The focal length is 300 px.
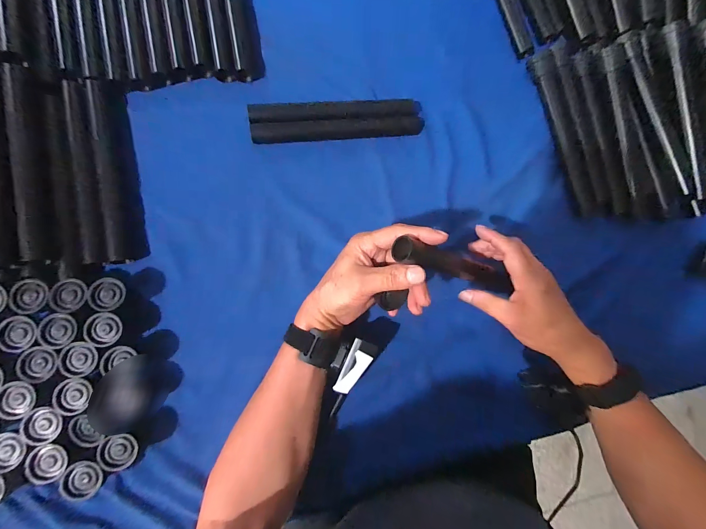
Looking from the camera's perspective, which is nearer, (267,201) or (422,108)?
(267,201)

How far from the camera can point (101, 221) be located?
339mm

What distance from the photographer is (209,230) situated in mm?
375

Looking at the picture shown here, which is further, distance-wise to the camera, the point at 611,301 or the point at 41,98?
the point at 611,301

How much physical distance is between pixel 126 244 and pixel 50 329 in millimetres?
109

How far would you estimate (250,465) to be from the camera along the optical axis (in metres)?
0.282

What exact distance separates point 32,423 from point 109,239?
19.2 centimetres

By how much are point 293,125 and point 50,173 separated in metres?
0.280

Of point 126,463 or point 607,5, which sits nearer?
point 126,463

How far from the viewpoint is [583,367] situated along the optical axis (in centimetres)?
30.1

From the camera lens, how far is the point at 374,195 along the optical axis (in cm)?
41.7

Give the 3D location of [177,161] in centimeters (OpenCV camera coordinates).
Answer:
(-22.1, -12.9, 37.4)

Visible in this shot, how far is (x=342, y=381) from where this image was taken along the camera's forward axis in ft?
1.094

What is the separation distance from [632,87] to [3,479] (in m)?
0.892

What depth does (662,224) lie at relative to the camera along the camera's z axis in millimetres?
454

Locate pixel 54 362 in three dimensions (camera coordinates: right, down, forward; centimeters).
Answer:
(-29.9, 9.8, 29.7)

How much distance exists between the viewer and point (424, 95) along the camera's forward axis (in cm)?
44.9

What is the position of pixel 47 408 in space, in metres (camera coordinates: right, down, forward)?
(-0.300, 0.141, 0.291)

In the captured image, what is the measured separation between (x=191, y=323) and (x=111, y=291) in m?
0.086

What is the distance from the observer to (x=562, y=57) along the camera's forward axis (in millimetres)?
456

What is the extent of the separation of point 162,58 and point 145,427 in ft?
1.467

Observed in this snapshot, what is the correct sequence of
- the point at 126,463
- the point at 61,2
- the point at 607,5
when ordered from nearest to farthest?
the point at 126,463
the point at 61,2
the point at 607,5

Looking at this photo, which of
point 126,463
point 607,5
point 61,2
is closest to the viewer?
point 126,463
